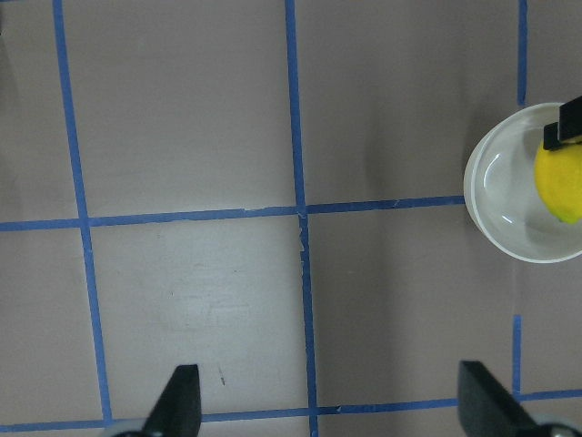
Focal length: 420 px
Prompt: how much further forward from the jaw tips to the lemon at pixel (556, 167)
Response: 21.8 cm forward.

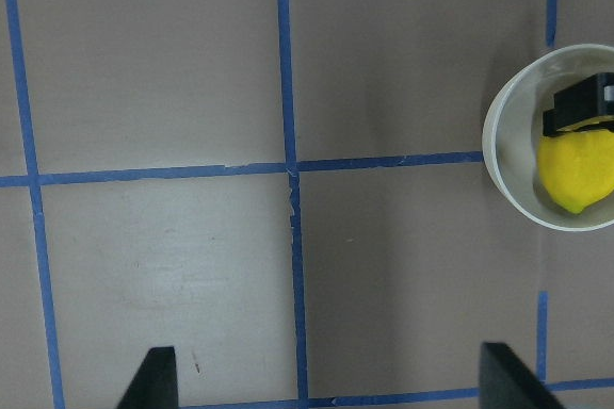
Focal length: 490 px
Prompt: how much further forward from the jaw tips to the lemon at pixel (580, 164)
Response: 26.1 cm forward.

